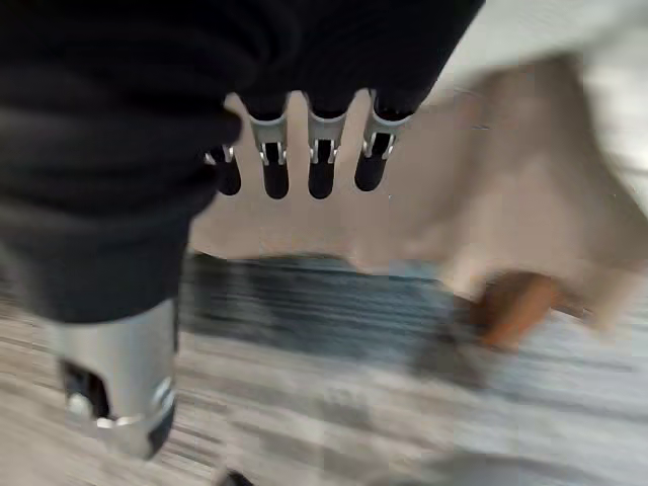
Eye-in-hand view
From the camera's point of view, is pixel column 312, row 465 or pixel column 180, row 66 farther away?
Pixel column 312, row 465 is more distant.
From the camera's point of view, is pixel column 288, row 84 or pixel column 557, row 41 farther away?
Pixel column 557, row 41 is more distant.
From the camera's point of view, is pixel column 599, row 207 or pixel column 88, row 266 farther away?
Pixel column 599, row 207 is more distant.
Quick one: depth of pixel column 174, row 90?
Looks like 5.6 cm.
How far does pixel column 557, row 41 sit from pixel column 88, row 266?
Somewhere around 31.0 cm.
